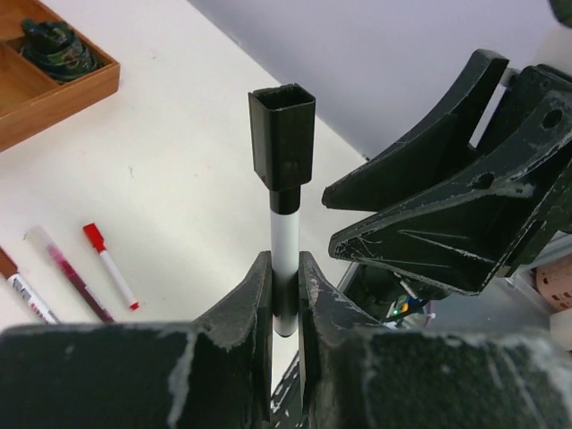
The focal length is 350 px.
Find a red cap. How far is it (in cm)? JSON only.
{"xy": [94, 236], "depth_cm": 37.1}
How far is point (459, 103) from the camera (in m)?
0.181
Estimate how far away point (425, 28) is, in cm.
57.6
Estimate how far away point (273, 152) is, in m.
0.080
